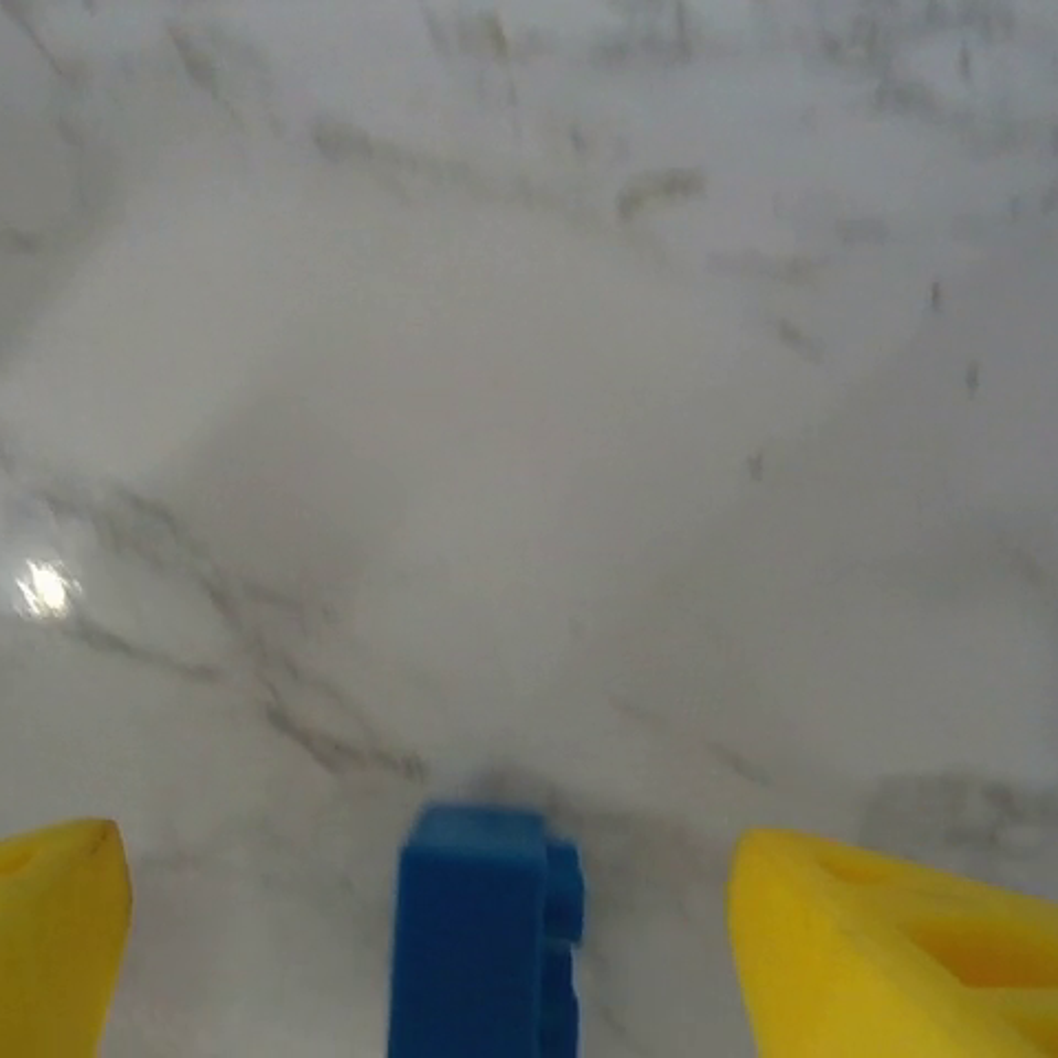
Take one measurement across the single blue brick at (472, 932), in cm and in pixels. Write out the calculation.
Actual size ≈ 2.4 cm
Opposite edges: (396, 929), (574, 937)
Size in pixels = √((574 − 396)² + (937 − 929)²) = 178 px
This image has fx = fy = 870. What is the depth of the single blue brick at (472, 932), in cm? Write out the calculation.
Distance from the camera = focal length × actual size ÷ size in pixels = 870 × 2.4 ÷ 178 = 11.7 cm
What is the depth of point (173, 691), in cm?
15.1
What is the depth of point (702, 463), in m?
0.143
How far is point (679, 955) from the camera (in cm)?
13.6
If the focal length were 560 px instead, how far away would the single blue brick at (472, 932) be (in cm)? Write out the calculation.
Distance from the camera = focal length × actual size ÷ size in pixels = 560 × 2.4 ÷ 178 = 7.6 cm
